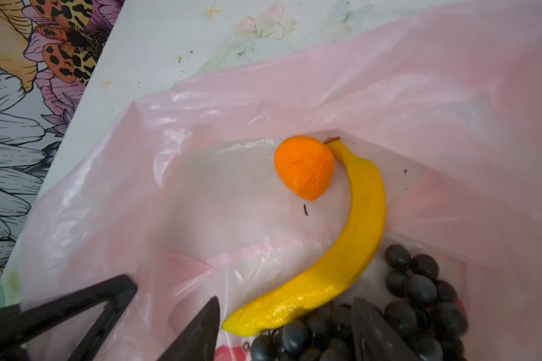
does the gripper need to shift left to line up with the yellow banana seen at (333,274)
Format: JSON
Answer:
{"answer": false}
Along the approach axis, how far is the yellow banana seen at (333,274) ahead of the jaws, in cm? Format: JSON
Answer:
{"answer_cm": 5.0}
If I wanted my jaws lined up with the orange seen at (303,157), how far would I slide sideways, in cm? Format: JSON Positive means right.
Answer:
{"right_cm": 1.5}
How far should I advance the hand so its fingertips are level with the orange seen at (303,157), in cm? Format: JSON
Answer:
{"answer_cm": 8.7}
